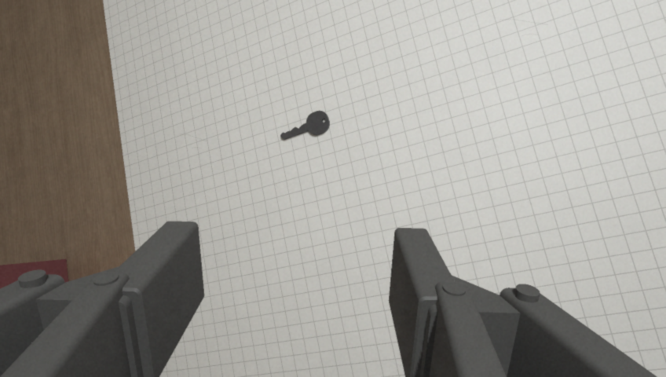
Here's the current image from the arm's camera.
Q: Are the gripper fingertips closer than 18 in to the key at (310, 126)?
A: Yes.
